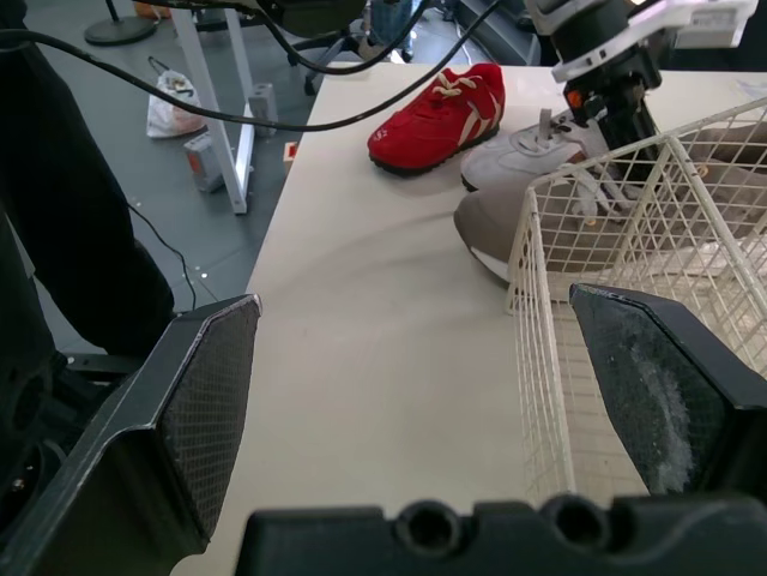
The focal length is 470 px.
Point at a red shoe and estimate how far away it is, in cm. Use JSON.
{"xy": [457, 113], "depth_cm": 44.0}
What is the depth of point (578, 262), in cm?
30.3
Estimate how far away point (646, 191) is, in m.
0.251
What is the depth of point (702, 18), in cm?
27.5
